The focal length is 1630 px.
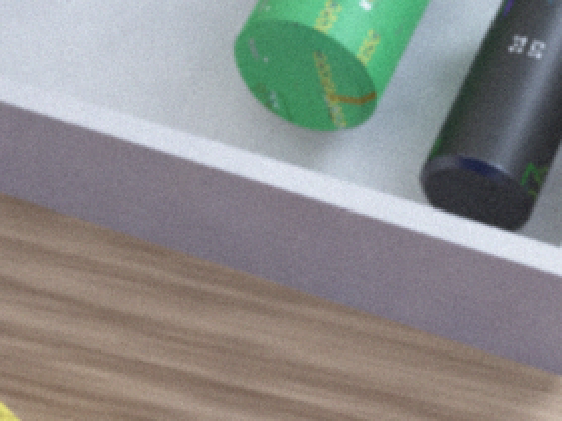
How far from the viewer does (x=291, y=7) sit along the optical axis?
74.1 cm

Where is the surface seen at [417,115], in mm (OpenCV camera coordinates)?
(66, -46, 792)

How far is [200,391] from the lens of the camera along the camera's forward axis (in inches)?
28.02

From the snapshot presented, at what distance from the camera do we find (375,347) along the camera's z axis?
0.720 metres

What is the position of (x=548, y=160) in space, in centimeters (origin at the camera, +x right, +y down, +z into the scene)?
(12.0, -2.3, 73.0)

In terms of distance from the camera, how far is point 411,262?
0.684m

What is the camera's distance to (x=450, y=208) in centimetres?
73.7

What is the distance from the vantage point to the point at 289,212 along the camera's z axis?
0.693 m

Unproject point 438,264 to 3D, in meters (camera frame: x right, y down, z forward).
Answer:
(0.065, 0.023, 0.677)

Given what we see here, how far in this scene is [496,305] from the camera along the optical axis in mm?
683

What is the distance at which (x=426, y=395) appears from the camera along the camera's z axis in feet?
2.309

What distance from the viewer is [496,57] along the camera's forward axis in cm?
74.5
